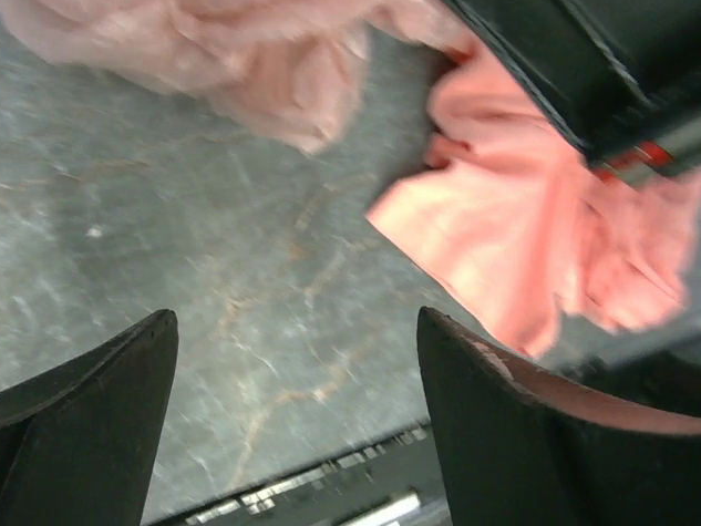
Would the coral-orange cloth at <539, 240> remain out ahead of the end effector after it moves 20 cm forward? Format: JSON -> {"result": false}
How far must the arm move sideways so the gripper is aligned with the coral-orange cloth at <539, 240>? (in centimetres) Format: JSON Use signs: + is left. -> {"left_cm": -18.1}
